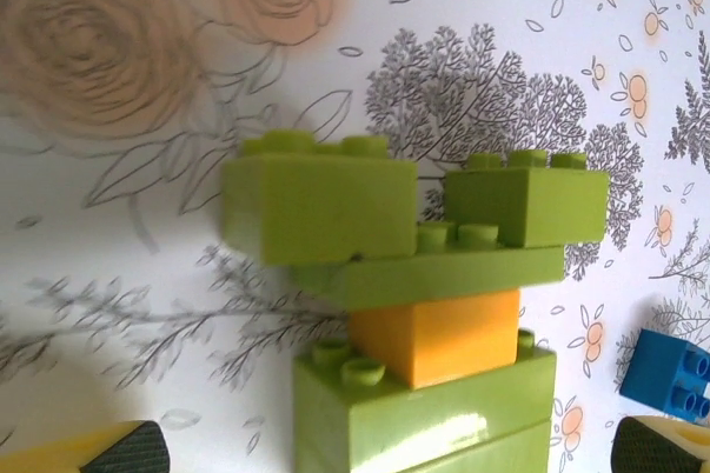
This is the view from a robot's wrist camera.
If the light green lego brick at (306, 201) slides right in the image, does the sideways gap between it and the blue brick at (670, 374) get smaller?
Yes
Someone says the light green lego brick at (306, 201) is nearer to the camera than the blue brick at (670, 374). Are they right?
Yes
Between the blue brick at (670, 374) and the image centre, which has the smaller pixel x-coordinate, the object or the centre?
The centre
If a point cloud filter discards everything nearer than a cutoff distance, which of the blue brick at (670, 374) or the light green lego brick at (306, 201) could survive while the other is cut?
The blue brick
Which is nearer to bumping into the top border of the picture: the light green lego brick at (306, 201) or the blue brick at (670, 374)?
The light green lego brick
